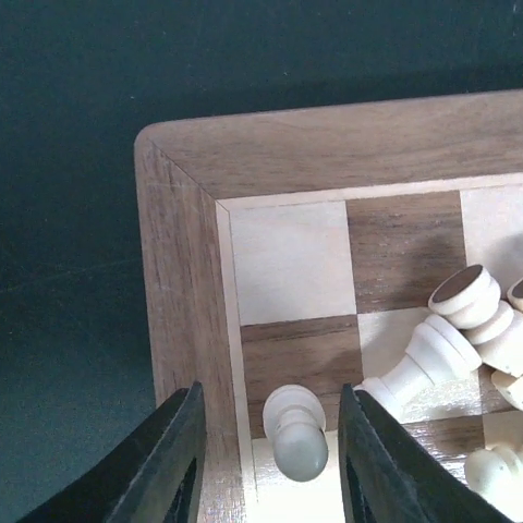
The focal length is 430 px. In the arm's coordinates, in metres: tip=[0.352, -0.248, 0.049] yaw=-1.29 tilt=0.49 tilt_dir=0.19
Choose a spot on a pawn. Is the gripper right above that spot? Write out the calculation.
Pawn: pixel (294, 422)
Spot straight below the gripper: (273, 411)
Error right in the image ≈ 0.004 m
Error up in the image ≈ 0.000 m
Image right, in the arm's axes = (cos(yaw), sin(yaw)) = (cos(-1.29), sin(-1.29)) = (0.277, -0.961)
Image up, in the arm's axes = (-sin(yaw), cos(yaw)) = (0.961, 0.277)
Move = error right * image right + error up * image up = 0.004 * (0.277, -0.961) + 0.000 * (0.961, 0.277) = (0.001, -0.004) m
Target = tip + move = (0.352, -0.248) + (0.001, -0.004) = (0.353, -0.252) m
Distance to move = sqrt(0.001^2 + (-0.004)^2) = 0.004 m
Lined up (within 0.02 m)? 0.004 < 0.02, so yes
